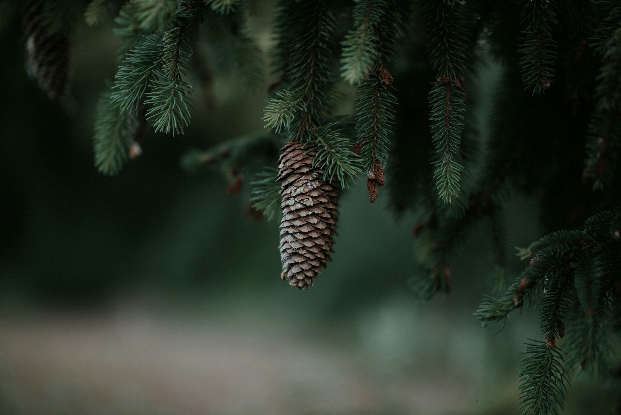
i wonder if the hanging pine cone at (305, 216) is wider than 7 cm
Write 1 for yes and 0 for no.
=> 0
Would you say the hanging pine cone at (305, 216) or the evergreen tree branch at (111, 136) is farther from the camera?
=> evergreen tree branch
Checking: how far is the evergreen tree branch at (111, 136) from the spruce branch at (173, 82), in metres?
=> 0.136
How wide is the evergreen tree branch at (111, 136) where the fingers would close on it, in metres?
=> 0.041
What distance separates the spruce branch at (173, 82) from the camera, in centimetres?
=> 36.6
